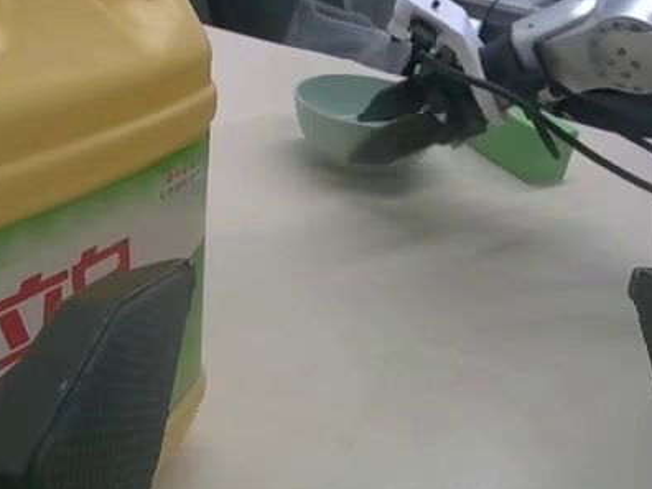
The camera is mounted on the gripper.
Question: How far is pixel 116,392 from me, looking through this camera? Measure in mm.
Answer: ~73 millimetres

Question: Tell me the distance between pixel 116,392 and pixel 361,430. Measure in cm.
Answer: ~23.3 centimetres

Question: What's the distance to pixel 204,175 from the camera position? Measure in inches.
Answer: ~7.7 inches

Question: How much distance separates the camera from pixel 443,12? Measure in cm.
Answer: ~41.1 centimetres

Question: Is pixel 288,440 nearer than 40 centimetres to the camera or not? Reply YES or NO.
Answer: YES

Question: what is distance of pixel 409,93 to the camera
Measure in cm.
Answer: ~45.3 centimetres

